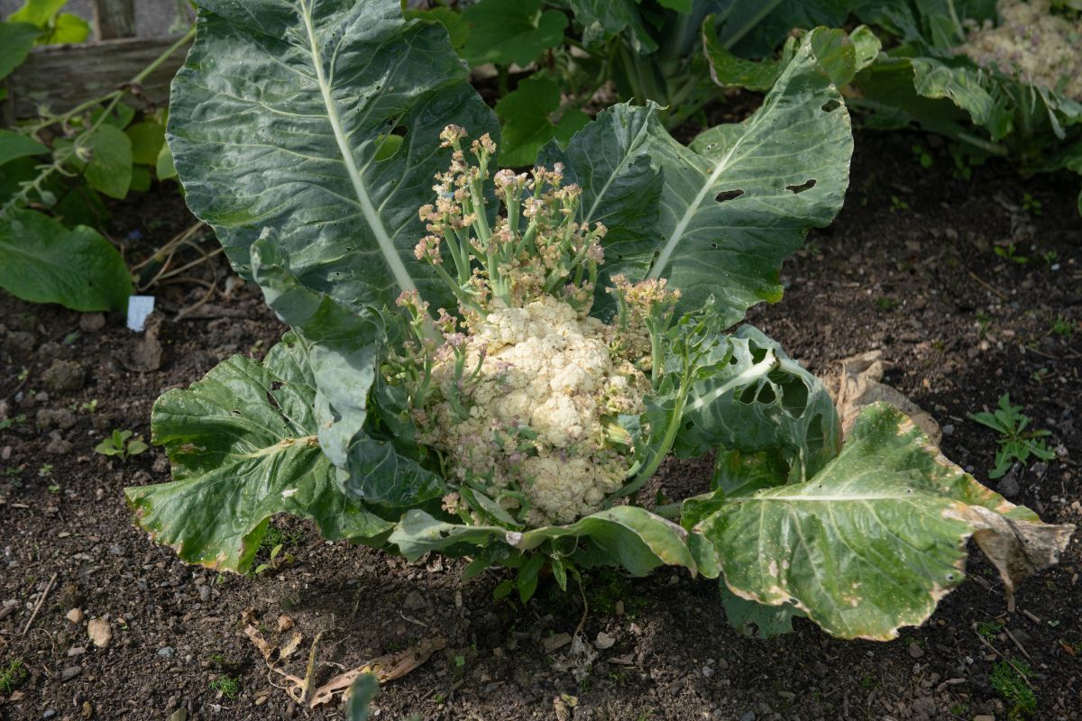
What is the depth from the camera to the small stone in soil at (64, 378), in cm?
372.3
